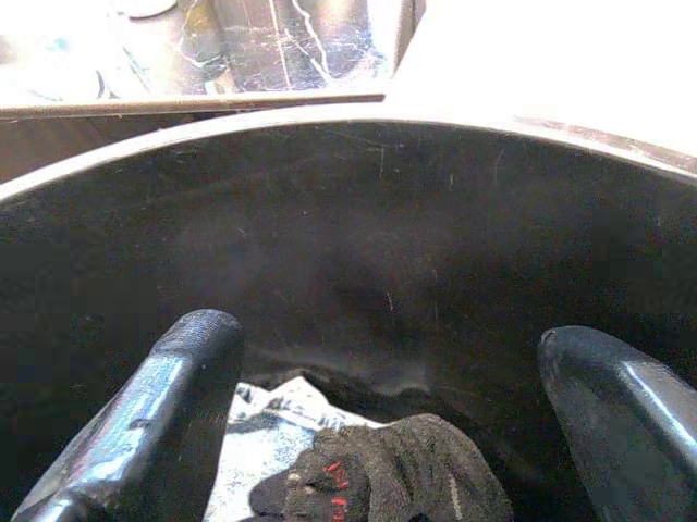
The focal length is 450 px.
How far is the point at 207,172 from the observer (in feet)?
0.498

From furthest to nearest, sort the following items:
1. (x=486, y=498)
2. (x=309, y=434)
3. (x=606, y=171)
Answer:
(x=309, y=434), (x=486, y=498), (x=606, y=171)

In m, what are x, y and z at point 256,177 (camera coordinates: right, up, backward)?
(-0.033, 0.029, -0.156)

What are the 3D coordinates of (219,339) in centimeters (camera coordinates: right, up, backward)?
(-2.5, -1.5, -8.5)

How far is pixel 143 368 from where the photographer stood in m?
0.073

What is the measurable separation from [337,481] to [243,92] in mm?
297

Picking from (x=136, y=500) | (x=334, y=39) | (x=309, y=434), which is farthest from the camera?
(x=334, y=39)

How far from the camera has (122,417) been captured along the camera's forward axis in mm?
63

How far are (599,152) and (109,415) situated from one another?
12.1 centimetres

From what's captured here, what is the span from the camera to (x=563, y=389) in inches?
3.60

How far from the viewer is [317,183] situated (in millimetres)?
157

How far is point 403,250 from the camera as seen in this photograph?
0.171 m

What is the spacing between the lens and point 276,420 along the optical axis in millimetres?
249

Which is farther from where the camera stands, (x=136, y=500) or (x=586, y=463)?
(x=586, y=463)

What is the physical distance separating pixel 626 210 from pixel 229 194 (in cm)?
12.5

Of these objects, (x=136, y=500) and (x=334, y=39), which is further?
(x=334, y=39)

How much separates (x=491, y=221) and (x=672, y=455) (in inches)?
3.50

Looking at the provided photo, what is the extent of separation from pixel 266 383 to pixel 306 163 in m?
0.146

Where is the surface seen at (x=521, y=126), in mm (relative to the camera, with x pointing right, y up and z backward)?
(46, 36, -119)

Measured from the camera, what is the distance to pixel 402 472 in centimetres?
17.1

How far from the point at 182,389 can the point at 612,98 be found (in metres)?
0.132

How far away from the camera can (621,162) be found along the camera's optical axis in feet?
0.365

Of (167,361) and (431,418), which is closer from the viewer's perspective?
(167,361)
